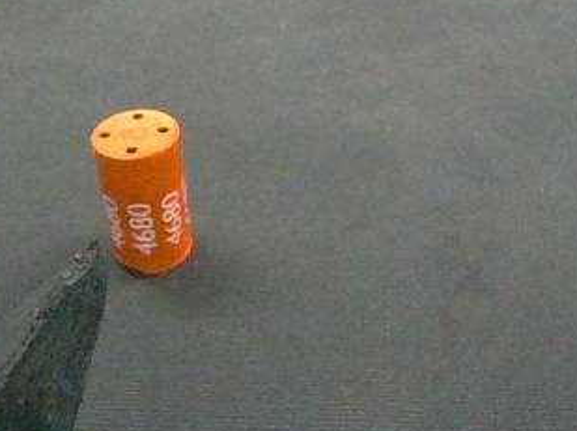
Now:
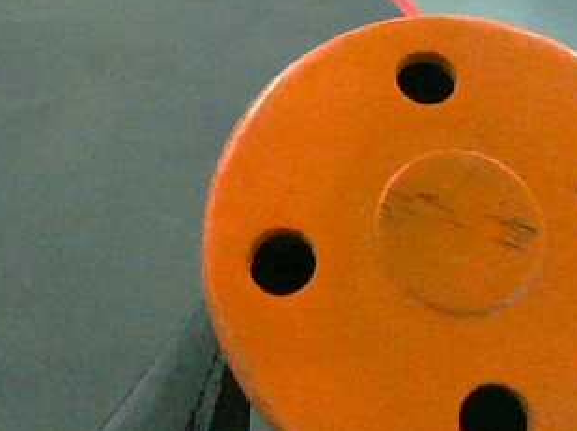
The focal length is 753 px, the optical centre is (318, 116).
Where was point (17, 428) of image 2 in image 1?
[91, 164]
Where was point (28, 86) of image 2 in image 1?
out of view
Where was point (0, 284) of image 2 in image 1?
[99, 69]
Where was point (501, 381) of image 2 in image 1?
out of view
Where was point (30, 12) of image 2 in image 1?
out of view
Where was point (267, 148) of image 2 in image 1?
moved
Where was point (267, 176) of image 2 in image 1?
moved
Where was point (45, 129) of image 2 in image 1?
out of view
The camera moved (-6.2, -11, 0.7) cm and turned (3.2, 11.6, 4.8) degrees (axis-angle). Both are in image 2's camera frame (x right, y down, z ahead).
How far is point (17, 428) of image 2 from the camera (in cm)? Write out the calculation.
Same point in image 1: (91, 164)
Lens distortion: small
Without the rotation = (91, 164) rotated by (-3.2, -11.6, -4.8) degrees = (-83, 240)
Disparity in y = 240 - 428 = -188 px
Pixels from centre = 240 - 116 = 124 px
Depth = (focal length · move down - pixels from centre · move ahead) / disparity = (753 · (-11) - 124 · 0.7) / (-188) = (-8283 - 86.8) / (-188) = -8369.8 / (-188) = 44.5 cm
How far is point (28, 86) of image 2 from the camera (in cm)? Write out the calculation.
Same point in image 1: out of view, so can't triangulate
Estimated depth ≈ 85.6 cm
